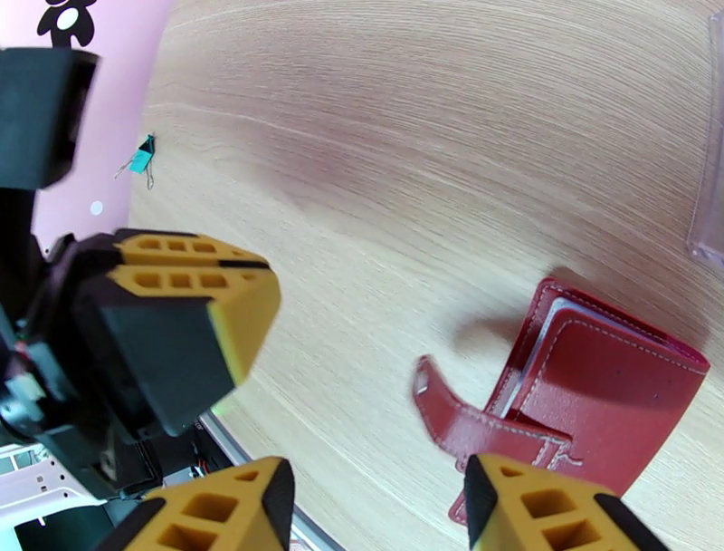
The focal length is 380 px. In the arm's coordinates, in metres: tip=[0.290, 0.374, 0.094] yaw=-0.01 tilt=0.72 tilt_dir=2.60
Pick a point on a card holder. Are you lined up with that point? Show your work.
Card holder: at (597, 391)
Going straight down, the gripper lands at: (461, 407)
Offset right in the picture ≈ 0.047 m
Offset up in the picture ≈ 0.009 m
Picture right, in the arm's axes = (cos(yaw), sin(yaw)) = (cos(-0.01), sin(-0.01)) = (1.000, -0.010)
Picture up, in the arm's axes = (-sin(yaw), cos(yaw)) = (0.010, 1.000)
Move = offset right * picture right + offset up * picture up = 0.047 * (1.000, -0.010) + 0.009 * (0.010, 1.000) = (0.047, 0.009) m
Target = tip + move = (0.290, 0.374) + (0.047, 0.009) = (0.337, 0.383) m
Distance to move = sqrt(0.047^2 + 0.009^2) = 0.048 m
Lined up (within 0.02 m)? 0.048 >= 0.02, so no
